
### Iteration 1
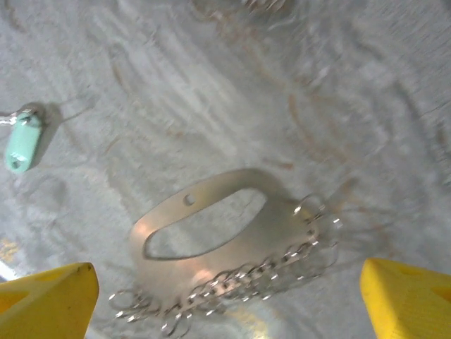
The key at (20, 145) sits 212 mm from the camera.
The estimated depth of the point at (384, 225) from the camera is 196 mm.

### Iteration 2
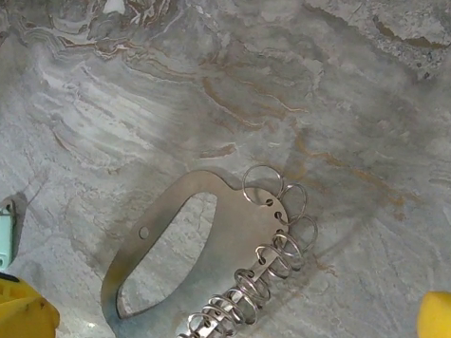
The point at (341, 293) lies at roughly 184 mm from the camera.
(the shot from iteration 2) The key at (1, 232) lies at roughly 296 mm from the camera.
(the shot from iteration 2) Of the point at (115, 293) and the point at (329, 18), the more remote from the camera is the point at (115, 293).

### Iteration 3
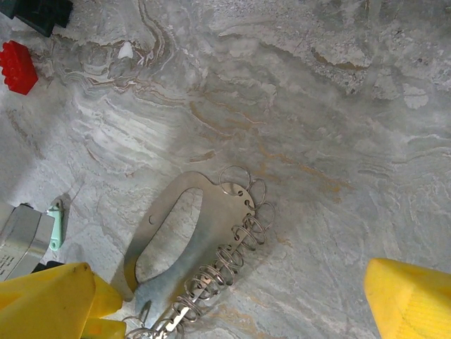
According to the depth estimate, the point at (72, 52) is 320 mm from the camera.
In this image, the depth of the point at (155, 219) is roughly 240 mm.
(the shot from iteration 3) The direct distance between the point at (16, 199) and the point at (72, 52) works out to 196 mm.

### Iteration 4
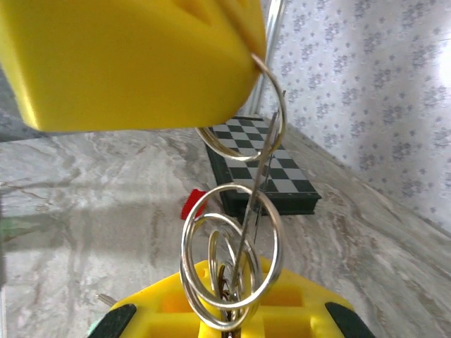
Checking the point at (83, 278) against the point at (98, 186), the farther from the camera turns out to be the point at (98, 186).

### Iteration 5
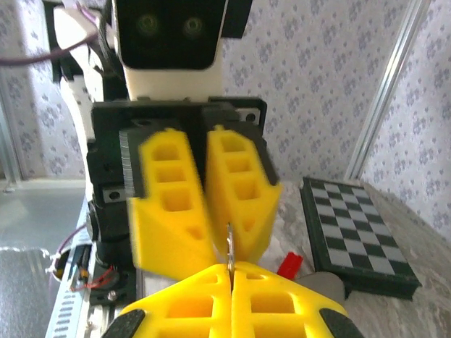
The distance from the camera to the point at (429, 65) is 751 mm.
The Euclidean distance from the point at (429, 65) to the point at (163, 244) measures 919 mm.
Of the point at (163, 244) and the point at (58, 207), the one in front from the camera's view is the point at (163, 244).
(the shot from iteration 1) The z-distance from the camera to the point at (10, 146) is 214 mm.
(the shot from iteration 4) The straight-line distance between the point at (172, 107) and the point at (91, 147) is 622 mm.
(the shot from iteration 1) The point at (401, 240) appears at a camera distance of 196 mm.
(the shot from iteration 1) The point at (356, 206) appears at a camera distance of 197 mm.
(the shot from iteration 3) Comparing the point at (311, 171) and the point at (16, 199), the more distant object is the point at (16, 199).
